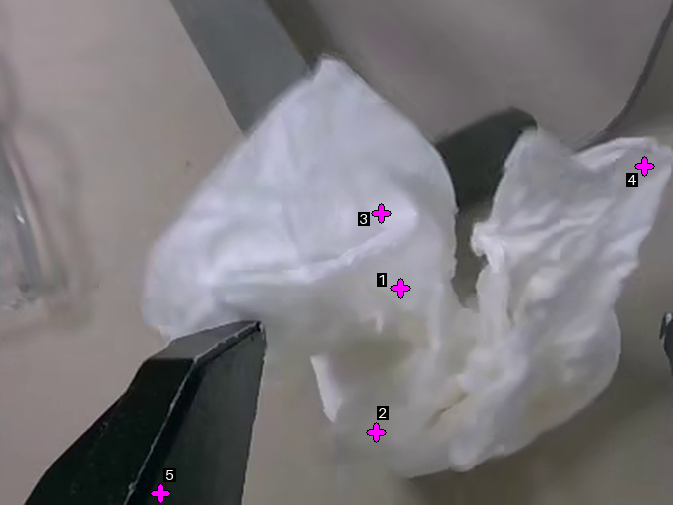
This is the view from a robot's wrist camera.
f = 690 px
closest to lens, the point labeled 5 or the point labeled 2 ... the point labeled 5
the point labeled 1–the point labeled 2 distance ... 2.4 centimetres
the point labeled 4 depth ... 10.9 centimetres
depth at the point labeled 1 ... 10.4 centimetres
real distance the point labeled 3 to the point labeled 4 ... 4.4 centimetres
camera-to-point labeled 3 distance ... 10.7 centimetres
